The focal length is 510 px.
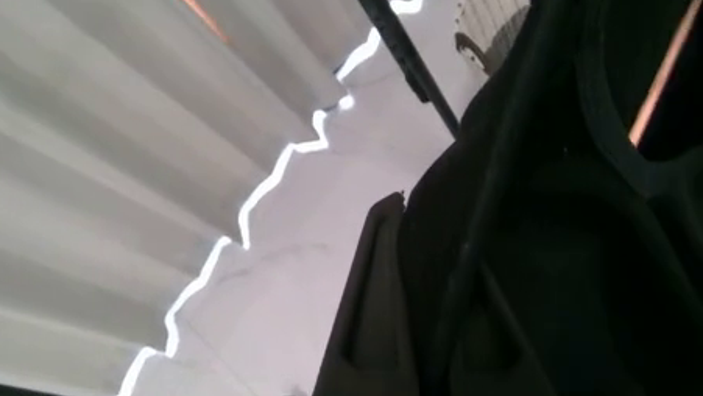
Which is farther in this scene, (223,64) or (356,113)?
(356,113)

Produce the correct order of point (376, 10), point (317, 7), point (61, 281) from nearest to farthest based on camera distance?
point (376, 10)
point (61, 281)
point (317, 7)

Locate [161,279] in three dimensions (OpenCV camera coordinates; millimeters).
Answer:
(-576, 250, 1540)

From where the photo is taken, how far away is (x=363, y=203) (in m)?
1.454

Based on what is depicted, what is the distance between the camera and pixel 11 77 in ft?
3.595

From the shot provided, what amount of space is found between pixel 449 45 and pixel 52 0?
3.454 feet

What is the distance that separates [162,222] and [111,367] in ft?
1.541

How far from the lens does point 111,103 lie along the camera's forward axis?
1.259m

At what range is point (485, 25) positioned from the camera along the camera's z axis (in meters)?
1.058

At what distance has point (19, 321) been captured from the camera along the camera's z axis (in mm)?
1273

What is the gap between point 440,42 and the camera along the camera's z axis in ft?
5.285

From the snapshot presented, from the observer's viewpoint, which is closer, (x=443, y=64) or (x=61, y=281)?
(x=61, y=281)

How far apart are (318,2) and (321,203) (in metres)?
0.597

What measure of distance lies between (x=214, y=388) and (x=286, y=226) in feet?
1.673

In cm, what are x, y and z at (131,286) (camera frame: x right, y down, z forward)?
(-64.0, 25.9, 148.0)

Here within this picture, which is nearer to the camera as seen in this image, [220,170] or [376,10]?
[376,10]

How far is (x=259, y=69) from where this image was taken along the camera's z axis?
1.471 m

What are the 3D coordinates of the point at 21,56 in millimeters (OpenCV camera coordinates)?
(-695, -296, 1093)

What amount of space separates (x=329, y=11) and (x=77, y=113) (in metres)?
0.775

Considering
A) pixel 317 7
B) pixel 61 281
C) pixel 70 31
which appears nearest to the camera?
pixel 70 31

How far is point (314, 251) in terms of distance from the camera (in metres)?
1.465

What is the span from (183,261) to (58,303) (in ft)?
1.169

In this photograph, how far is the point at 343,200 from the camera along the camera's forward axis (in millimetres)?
1503
